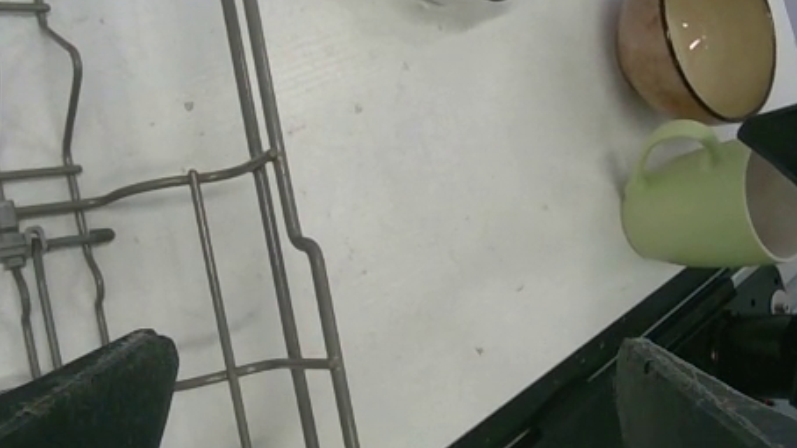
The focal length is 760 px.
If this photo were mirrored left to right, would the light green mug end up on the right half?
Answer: no
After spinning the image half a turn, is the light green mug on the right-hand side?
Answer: no
